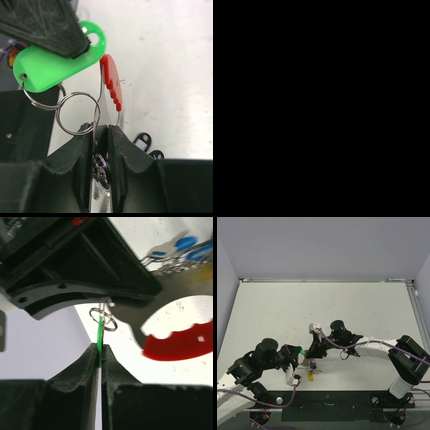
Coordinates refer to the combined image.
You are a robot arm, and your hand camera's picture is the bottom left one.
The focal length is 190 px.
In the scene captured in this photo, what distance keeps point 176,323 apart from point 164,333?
0.138 ft

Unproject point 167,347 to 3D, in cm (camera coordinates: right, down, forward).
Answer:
(5.2, 2.0, 16.2)

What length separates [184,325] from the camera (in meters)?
0.313

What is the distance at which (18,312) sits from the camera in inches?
28.03

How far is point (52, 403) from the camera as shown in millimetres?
41

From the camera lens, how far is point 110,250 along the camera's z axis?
154 mm

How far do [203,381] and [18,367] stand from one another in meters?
0.577

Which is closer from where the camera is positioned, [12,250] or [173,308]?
[12,250]

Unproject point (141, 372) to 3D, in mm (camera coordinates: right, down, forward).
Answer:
(90, 128, 494)

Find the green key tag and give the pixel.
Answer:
[100, 333]

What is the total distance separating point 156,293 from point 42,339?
2.082ft

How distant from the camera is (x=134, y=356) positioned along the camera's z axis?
49.0cm

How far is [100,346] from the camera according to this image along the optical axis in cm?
12.8

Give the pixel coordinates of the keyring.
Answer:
(195, 339)

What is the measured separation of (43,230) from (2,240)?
0.137 ft

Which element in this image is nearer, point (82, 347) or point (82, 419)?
point (82, 419)

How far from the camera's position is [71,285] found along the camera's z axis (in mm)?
148

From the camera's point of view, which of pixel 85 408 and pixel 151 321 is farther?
pixel 151 321

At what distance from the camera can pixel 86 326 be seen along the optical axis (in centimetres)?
72.6
